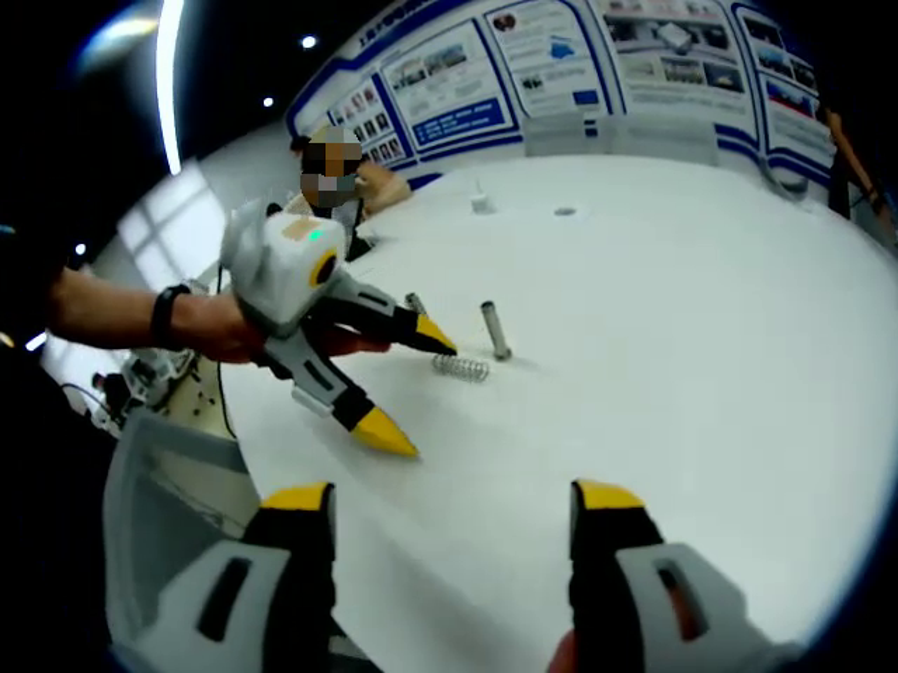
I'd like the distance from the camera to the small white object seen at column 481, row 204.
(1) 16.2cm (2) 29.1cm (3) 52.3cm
3
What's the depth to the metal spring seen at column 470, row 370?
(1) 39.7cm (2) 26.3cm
2
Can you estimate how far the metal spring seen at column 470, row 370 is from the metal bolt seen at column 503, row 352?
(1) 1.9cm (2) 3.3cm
2
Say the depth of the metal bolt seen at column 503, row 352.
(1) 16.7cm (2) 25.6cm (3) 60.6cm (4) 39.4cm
2
